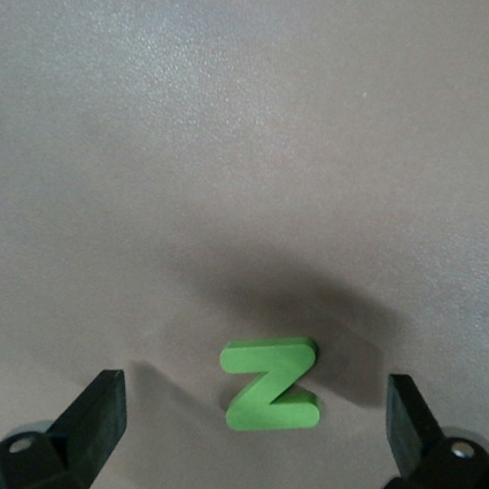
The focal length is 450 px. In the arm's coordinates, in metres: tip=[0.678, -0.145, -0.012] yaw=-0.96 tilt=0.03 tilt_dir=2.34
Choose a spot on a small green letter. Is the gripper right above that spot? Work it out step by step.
Small green letter: at (264, 405)
Going straight down, the gripper lands at: (256, 394)
Error right in the image ≈ 0.005 m
Error up in the image ≈ 0.003 m
Image right, in the arm's axes = (cos(yaw), sin(yaw)) = (cos(-0.96), sin(-0.96)) = (0.574, -0.819)
Image up, in the arm's axes = (-sin(yaw), cos(yaw)) = (0.819, 0.574)
Move = error right * image right + error up * image up = 0.005 * (0.574, -0.819) + 0.003 * (0.819, 0.574) = (0.005, -0.002) m
Target = tip + move = (0.678, -0.145) + (0.005, -0.002) = (0.683, -0.147) m
Distance to move = sqrt(0.005^2 + (-0.002)^2) = 0.005 m
Lined up (within 0.02 m)? 0.005 < 0.02, so yes
